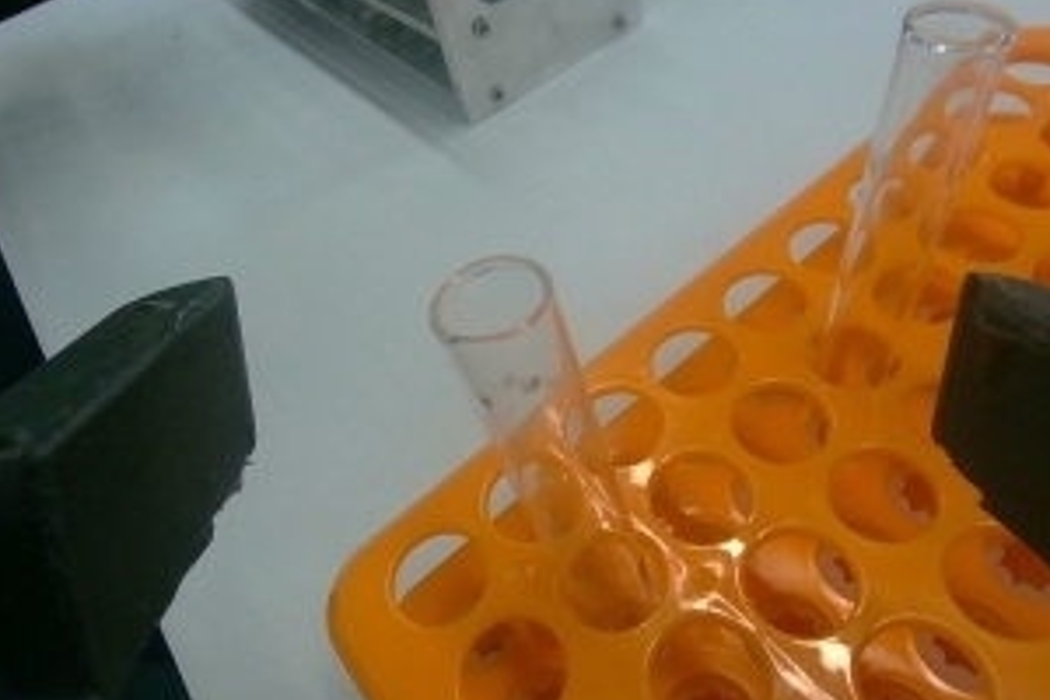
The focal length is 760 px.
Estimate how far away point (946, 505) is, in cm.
13.0
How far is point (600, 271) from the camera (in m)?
0.254
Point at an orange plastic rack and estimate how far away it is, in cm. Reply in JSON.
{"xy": [866, 614], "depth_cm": 12.2}
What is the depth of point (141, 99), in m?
0.402
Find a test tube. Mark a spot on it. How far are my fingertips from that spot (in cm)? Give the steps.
Where the fingertips would meet: pixel (598, 359), depth ≈ 11.2 cm
Test tube: pixel (957, 33), depth ≈ 10.8 cm
Forward = object depth - fingertip depth = 10.8 - 11.2 = -0.4 cm
Right of the fingertips ≈ 5.1 cm
Down from the fingertips ≈ -4.7 cm
Straight-line distance = √(forward² + right² + down²) = √((-0.4)² + 5.1² + (-4.7)²) = 6.9 cm
